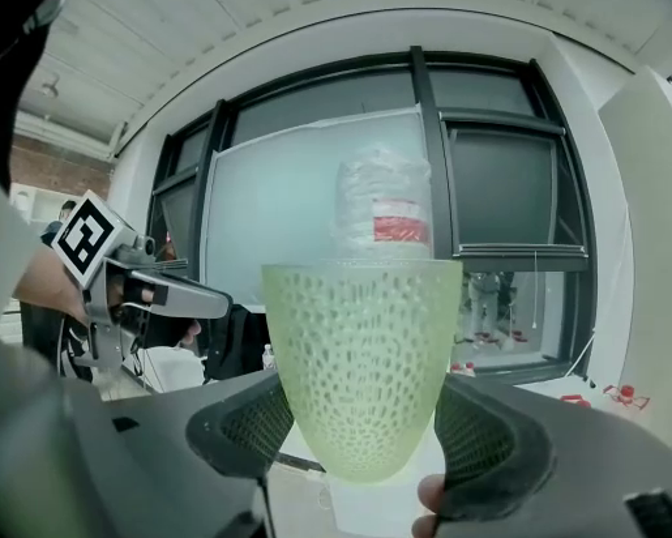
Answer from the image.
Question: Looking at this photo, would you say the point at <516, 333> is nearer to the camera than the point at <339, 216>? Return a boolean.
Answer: false

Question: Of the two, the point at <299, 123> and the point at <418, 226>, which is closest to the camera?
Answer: the point at <418, 226>

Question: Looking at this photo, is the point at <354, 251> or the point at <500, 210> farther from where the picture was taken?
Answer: the point at <500, 210>

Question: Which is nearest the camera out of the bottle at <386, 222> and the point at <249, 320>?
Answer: the bottle at <386, 222>

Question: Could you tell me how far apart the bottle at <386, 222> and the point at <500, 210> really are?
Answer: 94.8 cm

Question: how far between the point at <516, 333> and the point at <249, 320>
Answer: 168.1 cm

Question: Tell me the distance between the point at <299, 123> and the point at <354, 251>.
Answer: 143.8 cm

